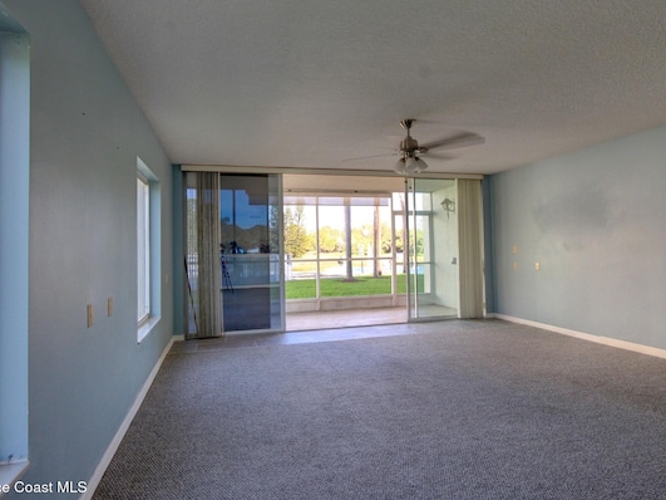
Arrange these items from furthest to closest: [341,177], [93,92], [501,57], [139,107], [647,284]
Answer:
[341,177] → [647,284] → [139,107] → [501,57] → [93,92]

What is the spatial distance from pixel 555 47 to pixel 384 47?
1059 mm

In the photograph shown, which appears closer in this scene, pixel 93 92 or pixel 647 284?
pixel 93 92

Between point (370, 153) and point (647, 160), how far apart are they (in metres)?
3.03

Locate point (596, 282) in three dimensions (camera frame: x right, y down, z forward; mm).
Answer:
(3291, 396, 4919)

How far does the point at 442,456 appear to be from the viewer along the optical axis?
231cm

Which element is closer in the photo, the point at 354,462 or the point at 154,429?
the point at 354,462

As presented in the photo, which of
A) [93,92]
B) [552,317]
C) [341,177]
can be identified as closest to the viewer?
[93,92]

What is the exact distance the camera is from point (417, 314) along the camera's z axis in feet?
21.3

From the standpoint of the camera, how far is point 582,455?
7.62ft

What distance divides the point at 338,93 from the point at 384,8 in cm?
109

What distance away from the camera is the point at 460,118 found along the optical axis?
12.0 feet

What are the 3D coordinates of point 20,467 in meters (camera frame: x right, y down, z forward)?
(-1.05, 0.73, 1.25)

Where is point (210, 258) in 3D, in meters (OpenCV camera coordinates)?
(-1.77, 0.11, 5.40)

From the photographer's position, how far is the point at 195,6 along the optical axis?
187 centimetres

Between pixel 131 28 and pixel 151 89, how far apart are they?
0.83 metres

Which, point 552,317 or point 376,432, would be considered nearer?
point 376,432

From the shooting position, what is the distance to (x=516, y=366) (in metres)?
4.01

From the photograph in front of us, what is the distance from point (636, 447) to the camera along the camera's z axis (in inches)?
94.9

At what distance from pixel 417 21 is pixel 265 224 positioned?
13.1 ft

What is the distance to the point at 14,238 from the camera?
4.15 feet

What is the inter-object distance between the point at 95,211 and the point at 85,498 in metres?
1.42

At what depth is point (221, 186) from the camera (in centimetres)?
550
